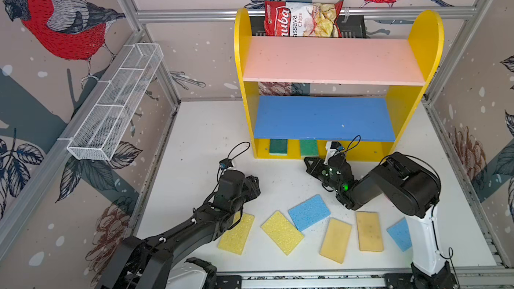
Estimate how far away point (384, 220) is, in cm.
86.7
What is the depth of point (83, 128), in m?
0.68
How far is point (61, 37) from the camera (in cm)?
66.1
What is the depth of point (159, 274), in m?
0.42
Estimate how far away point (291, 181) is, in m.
0.97
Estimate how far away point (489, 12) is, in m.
0.91
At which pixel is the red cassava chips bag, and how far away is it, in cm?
(283, 18), 87.5 cm
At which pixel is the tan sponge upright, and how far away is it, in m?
(369, 234), 0.837 m
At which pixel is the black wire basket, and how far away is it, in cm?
(349, 26), 92.8 cm
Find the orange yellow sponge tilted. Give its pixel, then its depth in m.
(334, 246), 0.816 m
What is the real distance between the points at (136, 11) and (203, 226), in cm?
77.9
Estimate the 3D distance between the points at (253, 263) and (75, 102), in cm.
67.0
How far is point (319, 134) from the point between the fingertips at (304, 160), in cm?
14.2
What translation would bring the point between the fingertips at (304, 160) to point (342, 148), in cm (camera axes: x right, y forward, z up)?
12.7, -7.7, 5.3
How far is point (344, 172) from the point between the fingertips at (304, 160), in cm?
23.7
